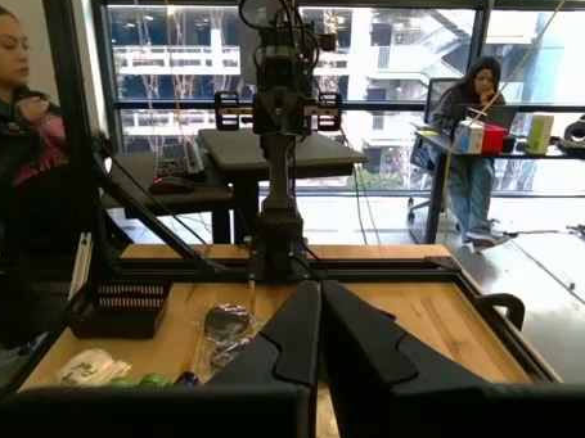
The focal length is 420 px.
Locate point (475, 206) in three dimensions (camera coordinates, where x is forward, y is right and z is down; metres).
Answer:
(2.791, 1.212, -0.085)

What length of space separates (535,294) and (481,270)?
0.34m

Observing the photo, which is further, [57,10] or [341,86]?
[341,86]

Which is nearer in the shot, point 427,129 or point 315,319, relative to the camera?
point 315,319

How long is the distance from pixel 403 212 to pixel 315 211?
28.52 inches

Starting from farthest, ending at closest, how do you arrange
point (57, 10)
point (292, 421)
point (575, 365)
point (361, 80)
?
1. point (361, 80)
2. point (575, 365)
3. point (57, 10)
4. point (292, 421)

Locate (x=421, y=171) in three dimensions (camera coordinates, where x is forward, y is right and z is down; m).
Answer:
(3.331, 1.017, -0.376)

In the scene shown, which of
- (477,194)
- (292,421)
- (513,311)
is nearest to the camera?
(292,421)

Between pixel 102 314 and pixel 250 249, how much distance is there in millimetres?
348

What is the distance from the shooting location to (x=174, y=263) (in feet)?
2.85

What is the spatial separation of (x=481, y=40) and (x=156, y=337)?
3.56 meters

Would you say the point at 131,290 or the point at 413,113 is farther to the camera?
the point at 413,113

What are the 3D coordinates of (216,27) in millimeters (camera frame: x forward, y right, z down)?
(3282, -598, -1509)

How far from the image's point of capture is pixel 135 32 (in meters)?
3.29

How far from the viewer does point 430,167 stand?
9.682 feet

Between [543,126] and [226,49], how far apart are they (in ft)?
7.62

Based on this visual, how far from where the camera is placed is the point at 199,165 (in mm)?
1305

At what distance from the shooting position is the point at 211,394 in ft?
0.11

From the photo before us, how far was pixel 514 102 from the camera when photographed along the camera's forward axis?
3.50m

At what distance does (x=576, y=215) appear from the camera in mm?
3440

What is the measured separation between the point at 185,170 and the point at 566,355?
1866 mm

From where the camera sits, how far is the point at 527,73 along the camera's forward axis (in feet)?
11.23

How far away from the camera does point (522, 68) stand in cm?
341.1
